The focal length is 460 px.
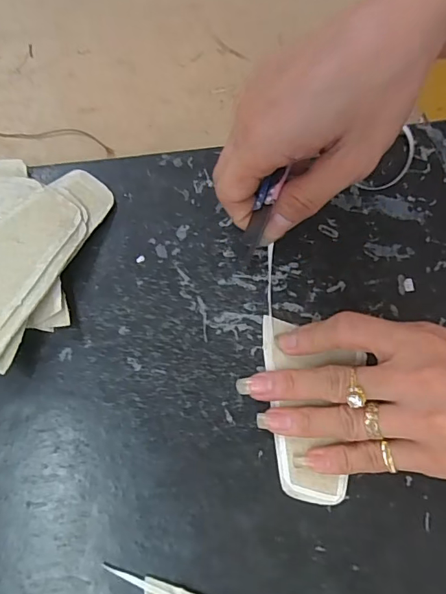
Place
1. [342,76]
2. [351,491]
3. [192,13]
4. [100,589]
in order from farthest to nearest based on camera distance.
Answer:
[192,13], [351,491], [100,589], [342,76]

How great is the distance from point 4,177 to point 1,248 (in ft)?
0.177

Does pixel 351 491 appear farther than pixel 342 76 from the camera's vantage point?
Yes

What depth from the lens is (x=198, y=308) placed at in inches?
10.36

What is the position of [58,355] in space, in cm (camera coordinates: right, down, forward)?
(-9.0, 3.1, 24.8)

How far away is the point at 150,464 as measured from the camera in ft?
0.783

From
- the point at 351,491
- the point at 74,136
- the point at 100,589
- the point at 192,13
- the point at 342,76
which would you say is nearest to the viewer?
the point at 342,76

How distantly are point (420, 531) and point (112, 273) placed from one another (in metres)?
0.207

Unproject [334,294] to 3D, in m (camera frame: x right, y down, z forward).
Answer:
(0.063, -0.002, 0.272)

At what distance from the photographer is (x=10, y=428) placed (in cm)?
23.7

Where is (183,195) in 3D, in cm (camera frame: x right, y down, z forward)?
(-2.5, -6.3, 28.1)

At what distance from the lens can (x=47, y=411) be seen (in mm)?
241

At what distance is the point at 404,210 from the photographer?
0.953 feet

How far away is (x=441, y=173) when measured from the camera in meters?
0.299

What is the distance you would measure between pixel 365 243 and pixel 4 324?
8.12 inches

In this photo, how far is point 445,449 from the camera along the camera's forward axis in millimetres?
212

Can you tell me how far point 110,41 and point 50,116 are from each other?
0.079 metres

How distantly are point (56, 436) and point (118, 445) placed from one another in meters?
0.033

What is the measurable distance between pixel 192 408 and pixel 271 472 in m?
0.051

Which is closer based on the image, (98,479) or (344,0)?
(98,479)

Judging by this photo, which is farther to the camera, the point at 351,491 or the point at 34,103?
the point at 34,103

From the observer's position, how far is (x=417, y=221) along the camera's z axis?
0.950ft

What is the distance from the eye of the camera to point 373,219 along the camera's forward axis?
287 mm
